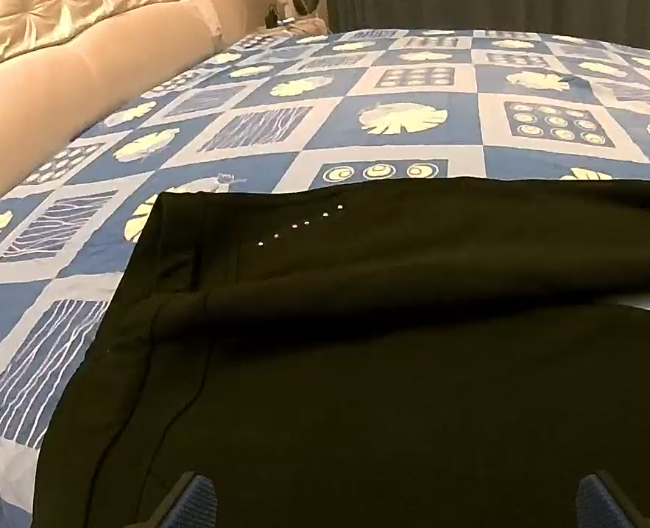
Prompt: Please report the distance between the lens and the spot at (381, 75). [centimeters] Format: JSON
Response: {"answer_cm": 87.2}

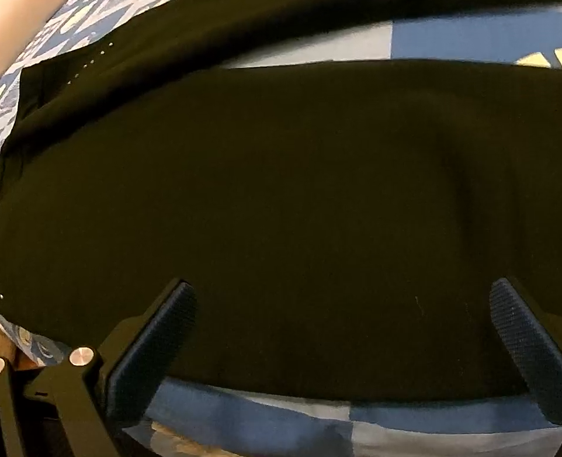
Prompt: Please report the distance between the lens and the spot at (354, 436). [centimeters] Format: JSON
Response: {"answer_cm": 12.3}

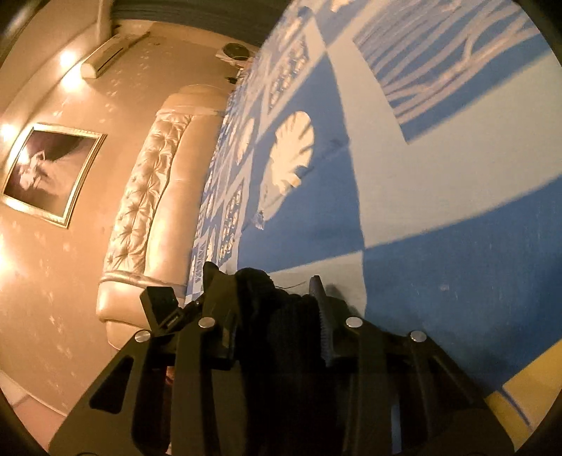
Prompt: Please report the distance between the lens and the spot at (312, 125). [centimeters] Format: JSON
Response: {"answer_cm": 19.6}

